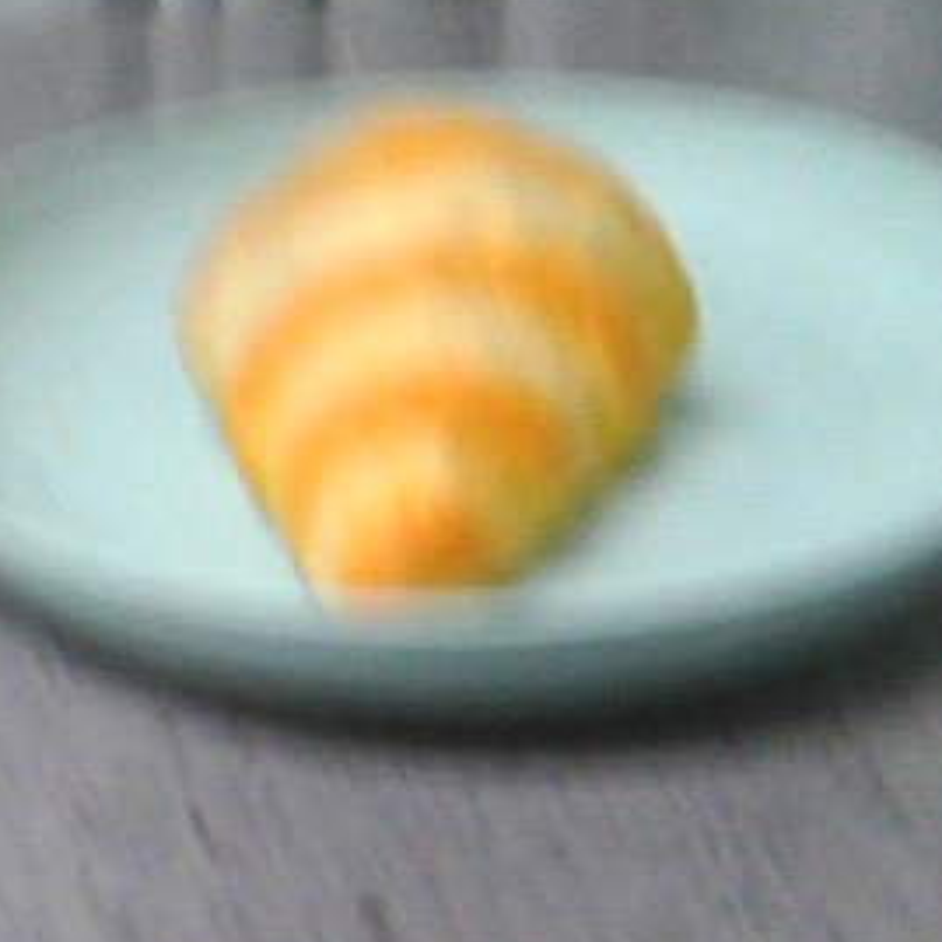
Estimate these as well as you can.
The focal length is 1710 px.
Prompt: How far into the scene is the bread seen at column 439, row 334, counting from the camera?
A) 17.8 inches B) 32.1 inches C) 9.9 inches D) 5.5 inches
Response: C

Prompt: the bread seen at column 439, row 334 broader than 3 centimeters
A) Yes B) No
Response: A

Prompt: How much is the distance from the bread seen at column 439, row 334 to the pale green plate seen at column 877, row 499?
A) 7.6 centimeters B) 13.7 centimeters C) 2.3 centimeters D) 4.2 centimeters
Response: A

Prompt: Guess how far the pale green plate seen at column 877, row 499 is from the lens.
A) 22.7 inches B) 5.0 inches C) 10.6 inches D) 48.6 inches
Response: C

